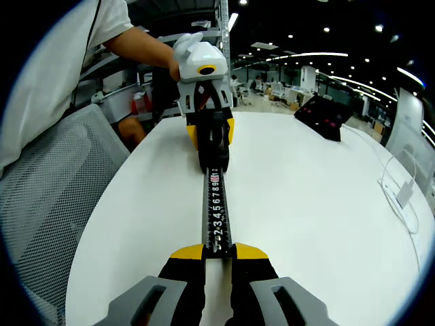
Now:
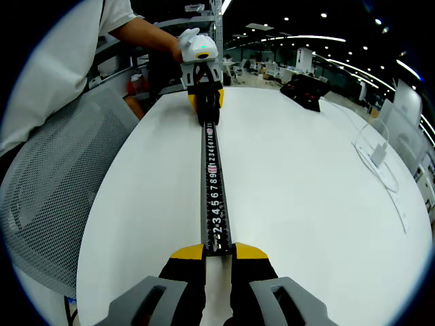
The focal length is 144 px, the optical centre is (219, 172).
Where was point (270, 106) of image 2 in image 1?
[288, 138]
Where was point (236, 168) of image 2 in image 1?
hidden
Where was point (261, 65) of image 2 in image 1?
[266, 86]
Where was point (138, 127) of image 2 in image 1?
[127, 163]
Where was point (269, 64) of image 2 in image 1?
[274, 84]
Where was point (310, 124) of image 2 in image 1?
[335, 162]
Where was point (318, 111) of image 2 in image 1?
[339, 140]
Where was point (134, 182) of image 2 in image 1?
[114, 256]
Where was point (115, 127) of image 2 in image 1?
[101, 161]
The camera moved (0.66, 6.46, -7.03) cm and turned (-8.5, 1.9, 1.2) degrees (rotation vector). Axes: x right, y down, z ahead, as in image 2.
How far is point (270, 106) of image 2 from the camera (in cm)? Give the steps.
Match in image 1: (288, 138)
Lens distortion: too large to triangulate
Depth by eye ~ 38.2 cm
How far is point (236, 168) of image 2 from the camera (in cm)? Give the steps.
Match in image 1: hidden, so can't triangulate
Depth by eye ~ 20.2 cm
